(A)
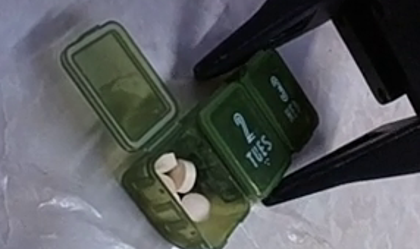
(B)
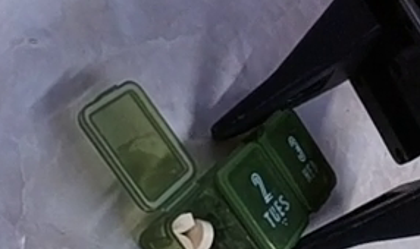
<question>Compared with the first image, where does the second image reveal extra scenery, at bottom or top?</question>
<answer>top</answer>
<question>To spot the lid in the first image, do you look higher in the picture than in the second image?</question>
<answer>yes</answer>
